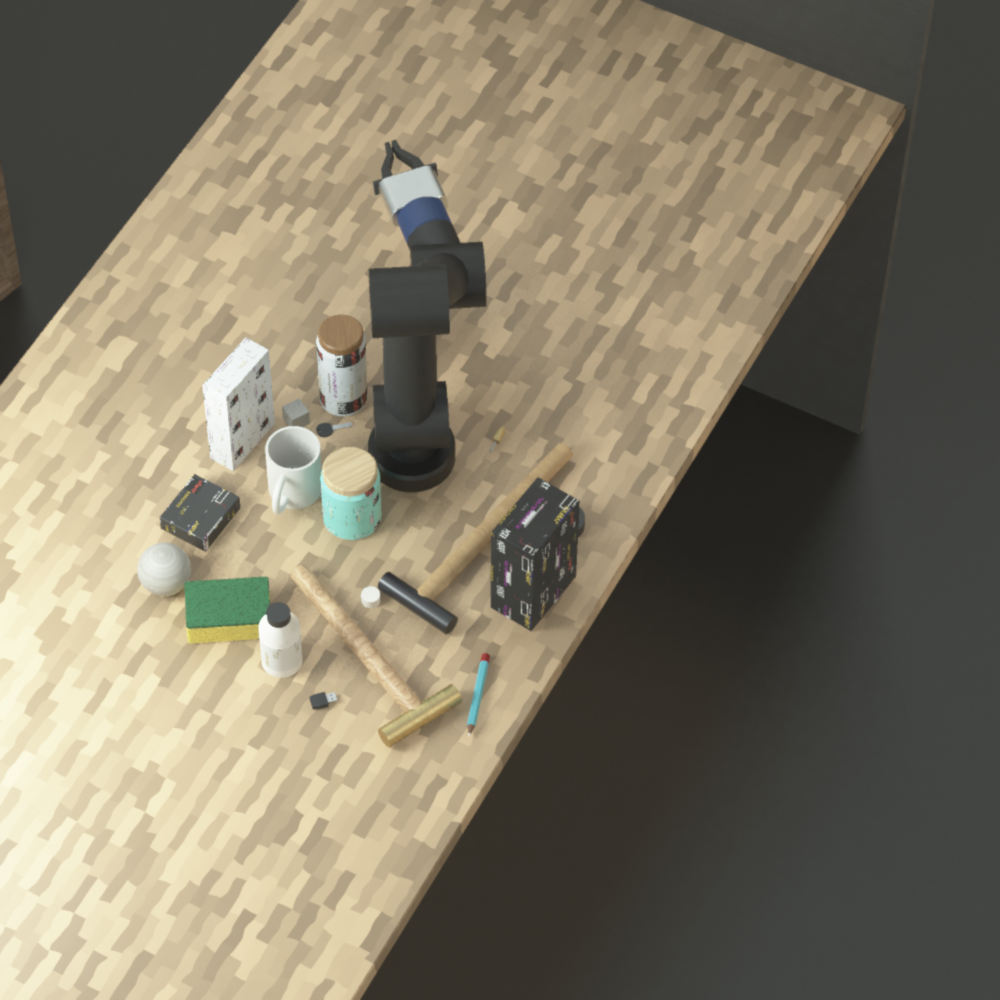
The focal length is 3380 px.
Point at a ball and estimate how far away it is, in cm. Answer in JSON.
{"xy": [164, 569], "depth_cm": 425.0}
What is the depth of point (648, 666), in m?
5.173
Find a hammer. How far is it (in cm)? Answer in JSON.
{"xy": [465, 552], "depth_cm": 431.3}
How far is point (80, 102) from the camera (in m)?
5.820
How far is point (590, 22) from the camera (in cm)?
487.3
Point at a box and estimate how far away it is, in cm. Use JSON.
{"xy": [239, 404], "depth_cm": 432.7}
